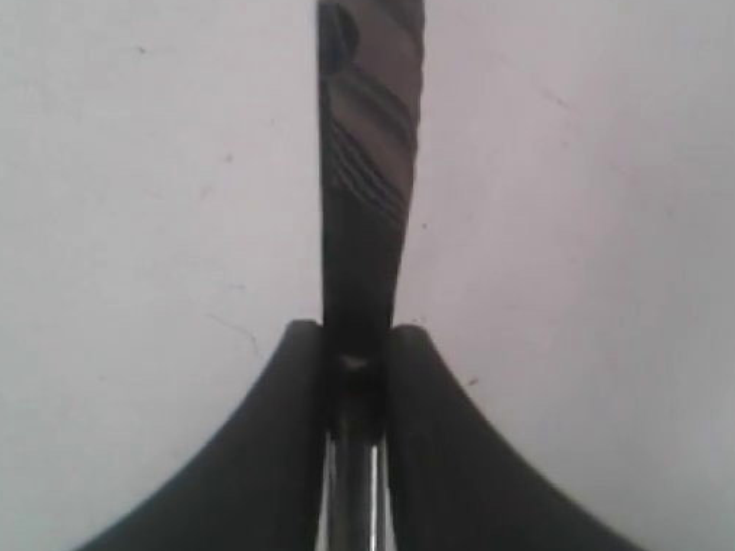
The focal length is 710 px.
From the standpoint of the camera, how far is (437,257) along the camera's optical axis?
0.183 metres

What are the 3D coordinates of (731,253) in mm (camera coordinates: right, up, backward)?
(97, 6, -194)

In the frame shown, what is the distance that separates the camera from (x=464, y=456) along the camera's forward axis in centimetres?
8.1

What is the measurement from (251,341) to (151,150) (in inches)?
2.09

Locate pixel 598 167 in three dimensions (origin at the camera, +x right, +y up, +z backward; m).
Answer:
(0.060, 0.028, -0.186)

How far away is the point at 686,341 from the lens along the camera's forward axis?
19.5 centimetres

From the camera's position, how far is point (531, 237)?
186mm

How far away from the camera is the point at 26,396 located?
174 millimetres

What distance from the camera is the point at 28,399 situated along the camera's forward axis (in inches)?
6.87

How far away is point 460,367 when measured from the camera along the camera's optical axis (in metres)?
0.187

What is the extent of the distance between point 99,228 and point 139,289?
1.8cm

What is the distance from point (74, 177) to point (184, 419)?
65mm

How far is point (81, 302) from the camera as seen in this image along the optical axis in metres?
0.173

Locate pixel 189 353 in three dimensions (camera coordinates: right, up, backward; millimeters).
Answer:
(-44, -19, -178)

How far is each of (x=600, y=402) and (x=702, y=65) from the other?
0.092 metres

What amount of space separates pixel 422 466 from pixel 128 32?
132 millimetres

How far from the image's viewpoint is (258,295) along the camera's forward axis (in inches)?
7.04

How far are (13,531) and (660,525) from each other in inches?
6.51
